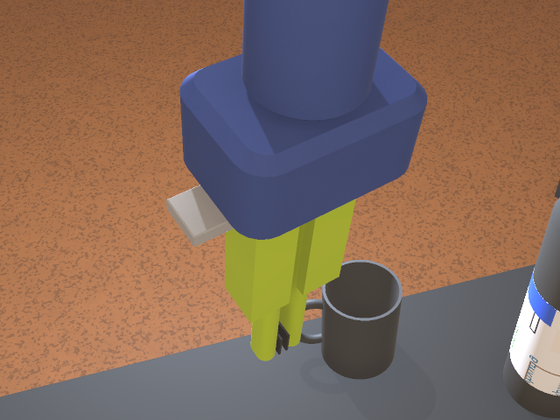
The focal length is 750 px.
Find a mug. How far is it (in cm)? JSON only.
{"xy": [359, 337], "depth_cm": 74.1}
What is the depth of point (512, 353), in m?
0.752
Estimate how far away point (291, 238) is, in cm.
28.8
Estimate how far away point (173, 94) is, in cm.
226.6
